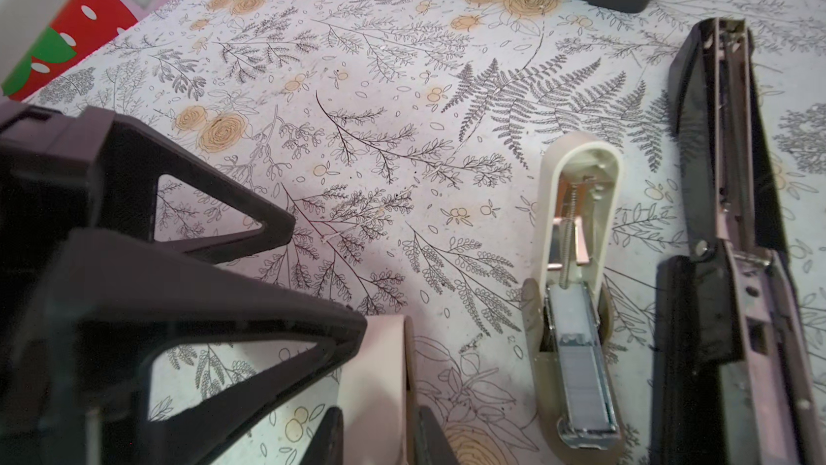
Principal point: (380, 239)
**From the gripper camera's point of view, where exactly is the small white stapler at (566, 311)? Please answer with x, y, z in mm using the axes x right, y up, z forward.**
[75, -27, 132]

